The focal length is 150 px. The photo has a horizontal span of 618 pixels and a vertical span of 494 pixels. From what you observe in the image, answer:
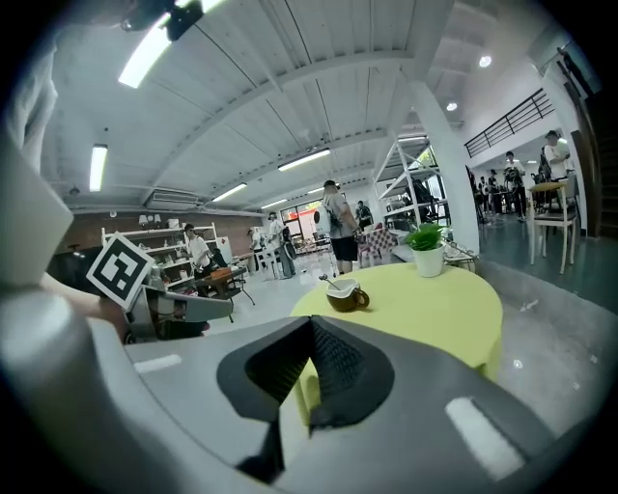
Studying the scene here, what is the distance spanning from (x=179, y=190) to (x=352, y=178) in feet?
16.299

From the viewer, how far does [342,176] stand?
4.268m

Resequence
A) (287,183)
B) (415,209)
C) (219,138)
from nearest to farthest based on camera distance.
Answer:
(415,209) → (219,138) → (287,183)

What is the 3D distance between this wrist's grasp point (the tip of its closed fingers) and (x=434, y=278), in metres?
0.481

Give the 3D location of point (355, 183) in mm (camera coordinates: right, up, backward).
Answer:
(1477, 2018, -4503)

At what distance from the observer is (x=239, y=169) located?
296.2 cm

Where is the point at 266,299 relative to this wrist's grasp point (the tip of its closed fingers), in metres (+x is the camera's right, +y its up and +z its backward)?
(-0.746, -0.865, -2.188)

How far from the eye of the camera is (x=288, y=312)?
5.786 feet

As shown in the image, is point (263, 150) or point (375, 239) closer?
point (375, 239)

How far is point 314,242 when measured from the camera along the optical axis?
463.4 cm

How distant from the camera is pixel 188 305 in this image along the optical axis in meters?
0.137

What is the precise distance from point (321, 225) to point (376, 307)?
1694 mm

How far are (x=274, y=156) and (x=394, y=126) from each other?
2.452 meters

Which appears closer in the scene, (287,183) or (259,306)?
(259,306)

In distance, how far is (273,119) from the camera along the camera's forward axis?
1.773m

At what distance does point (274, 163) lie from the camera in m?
3.083

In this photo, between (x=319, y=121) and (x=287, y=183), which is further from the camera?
(x=287, y=183)

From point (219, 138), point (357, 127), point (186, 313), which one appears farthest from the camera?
point (357, 127)

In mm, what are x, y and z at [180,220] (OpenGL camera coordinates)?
(-3892, 723, -3447)

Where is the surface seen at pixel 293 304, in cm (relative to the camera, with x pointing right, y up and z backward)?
(-25.4, -84.4, -196.3)

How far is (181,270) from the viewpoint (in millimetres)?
2903

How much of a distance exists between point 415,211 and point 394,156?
947 millimetres

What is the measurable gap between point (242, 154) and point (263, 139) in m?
0.574

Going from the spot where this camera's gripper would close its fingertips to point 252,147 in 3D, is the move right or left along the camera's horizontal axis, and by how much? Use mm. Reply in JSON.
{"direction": "left", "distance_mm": 1086}

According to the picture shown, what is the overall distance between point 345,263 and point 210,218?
4.363m

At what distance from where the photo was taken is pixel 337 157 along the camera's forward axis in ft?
11.303

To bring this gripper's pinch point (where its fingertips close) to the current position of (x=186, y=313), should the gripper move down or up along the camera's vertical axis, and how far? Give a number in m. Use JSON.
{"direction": "down", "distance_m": 0.029}
